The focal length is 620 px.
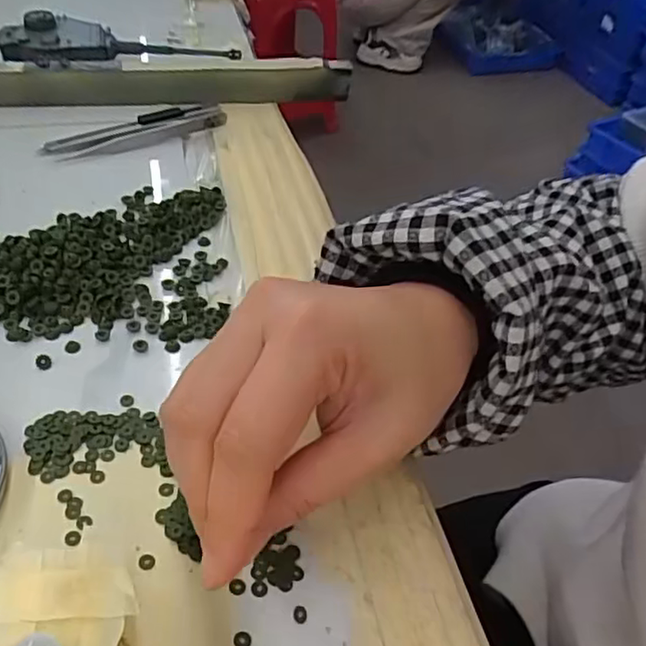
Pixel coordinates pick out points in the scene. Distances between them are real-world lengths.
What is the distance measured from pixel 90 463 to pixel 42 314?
3.70 inches

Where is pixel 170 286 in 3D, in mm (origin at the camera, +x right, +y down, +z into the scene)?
(-82, -19, 323)

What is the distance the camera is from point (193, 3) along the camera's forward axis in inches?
24.63

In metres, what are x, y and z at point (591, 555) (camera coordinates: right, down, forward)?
(0.138, 0.123, 0.330)

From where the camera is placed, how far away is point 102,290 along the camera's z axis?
1.008 feet

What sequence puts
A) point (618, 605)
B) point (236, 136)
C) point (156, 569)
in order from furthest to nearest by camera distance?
1. point (236, 136)
2. point (618, 605)
3. point (156, 569)

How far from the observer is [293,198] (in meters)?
0.388

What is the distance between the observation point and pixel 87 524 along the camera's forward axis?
21.9 centimetres

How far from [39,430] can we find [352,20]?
102.00 inches

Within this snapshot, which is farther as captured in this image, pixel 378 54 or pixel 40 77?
pixel 378 54

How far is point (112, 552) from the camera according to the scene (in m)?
0.212

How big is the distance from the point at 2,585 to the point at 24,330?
0.148 metres

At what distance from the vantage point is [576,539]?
34.7cm

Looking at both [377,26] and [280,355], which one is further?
[377,26]

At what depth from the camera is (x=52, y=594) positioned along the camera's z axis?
167 millimetres

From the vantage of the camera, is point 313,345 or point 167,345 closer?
point 313,345

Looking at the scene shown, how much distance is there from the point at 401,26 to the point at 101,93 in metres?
2.369

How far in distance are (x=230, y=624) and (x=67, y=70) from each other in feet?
1.331

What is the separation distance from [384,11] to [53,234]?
99.69 inches

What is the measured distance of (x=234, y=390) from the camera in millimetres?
178

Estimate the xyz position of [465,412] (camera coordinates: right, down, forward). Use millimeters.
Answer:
(52, 34, 235)

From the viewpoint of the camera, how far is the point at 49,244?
315mm

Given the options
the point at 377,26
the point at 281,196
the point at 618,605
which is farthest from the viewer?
the point at 377,26
